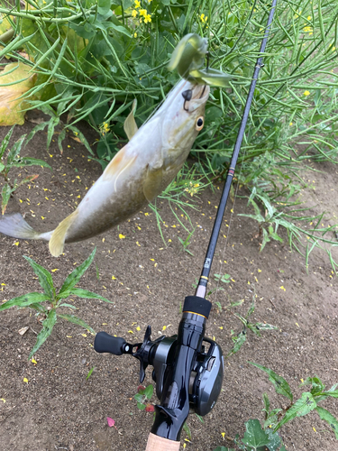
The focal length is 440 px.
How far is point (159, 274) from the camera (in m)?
0.665
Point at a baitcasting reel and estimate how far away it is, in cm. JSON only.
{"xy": [168, 359], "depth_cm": 37.5}
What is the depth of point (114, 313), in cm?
56.8
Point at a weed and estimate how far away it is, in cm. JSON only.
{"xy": [246, 326], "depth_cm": 61.1}
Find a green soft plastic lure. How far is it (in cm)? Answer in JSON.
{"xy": [195, 62], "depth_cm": 28.0}
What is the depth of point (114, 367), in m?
0.515
